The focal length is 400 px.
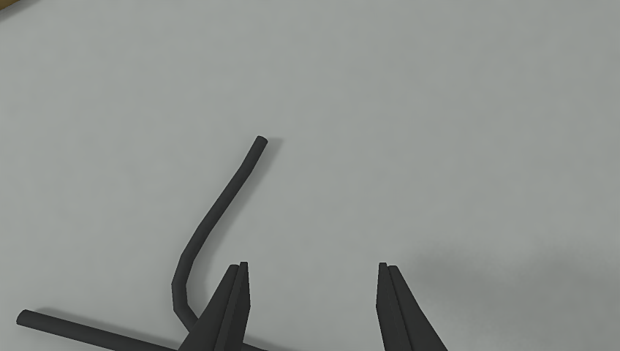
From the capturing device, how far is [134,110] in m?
0.152

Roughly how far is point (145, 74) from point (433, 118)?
0.381 ft

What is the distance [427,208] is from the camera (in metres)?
0.149

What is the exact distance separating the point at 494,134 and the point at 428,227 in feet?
0.167

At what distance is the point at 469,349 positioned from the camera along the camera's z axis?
132mm

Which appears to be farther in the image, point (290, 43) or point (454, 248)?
point (290, 43)

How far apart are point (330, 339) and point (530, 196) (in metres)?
0.094

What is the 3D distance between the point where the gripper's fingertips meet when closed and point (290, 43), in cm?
10.8

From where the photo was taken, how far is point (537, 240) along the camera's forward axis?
0.149m

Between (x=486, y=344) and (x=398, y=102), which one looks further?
(x=398, y=102)

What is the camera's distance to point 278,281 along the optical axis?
13.4 centimetres

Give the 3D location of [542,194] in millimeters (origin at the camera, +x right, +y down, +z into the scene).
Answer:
(90, 7, 156)

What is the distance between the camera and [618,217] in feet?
0.509

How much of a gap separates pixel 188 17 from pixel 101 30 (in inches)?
1.39

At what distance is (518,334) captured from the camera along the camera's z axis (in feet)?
0.444

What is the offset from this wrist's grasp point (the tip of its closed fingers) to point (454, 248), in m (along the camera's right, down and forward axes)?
(0.051, -0.001, 0.042)

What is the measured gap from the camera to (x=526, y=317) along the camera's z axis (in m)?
0.138

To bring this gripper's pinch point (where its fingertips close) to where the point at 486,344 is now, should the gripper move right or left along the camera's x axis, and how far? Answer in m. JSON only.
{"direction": "right", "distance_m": 0.058}

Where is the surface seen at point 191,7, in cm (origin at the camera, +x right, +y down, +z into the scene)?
(-5.1, -7.2, 17.2)

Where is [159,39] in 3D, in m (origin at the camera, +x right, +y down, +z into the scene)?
(-0.061, -0.055, 0.165)

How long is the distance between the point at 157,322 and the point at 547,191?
0.488 feet

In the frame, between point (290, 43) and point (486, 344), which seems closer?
point (486, 344)

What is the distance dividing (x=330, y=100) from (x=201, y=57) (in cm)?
5.5

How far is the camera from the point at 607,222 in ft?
0.505
